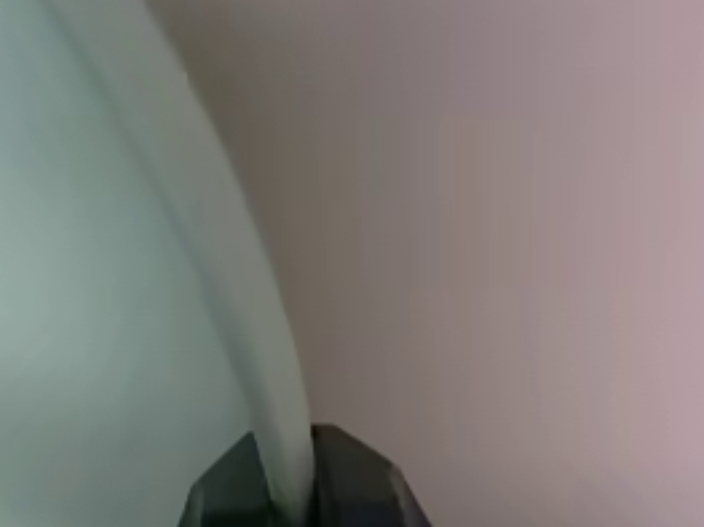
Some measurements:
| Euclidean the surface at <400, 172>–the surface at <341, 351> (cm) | 3.1 |
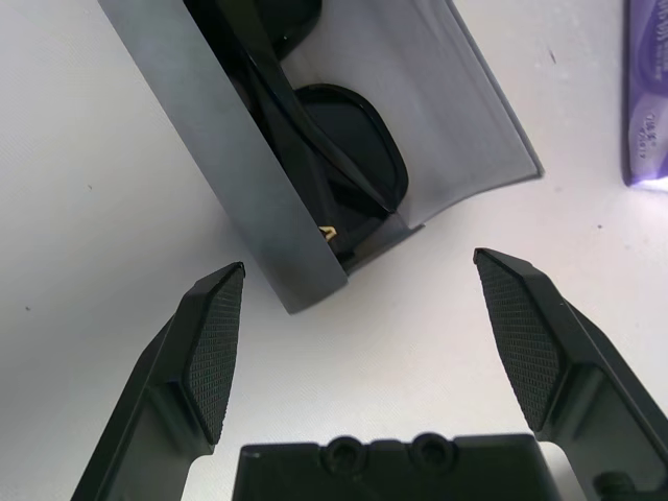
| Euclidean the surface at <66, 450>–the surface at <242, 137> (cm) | 11.6 |
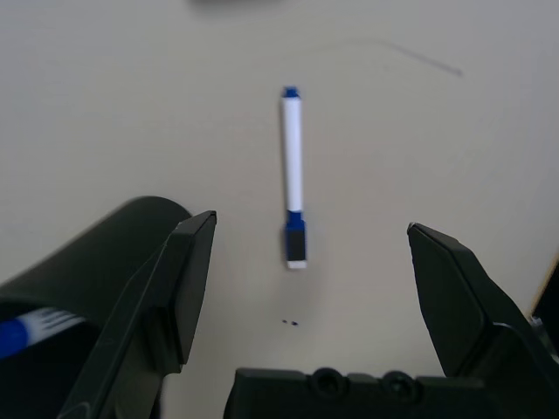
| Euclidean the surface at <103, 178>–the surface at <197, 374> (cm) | 17.6 |
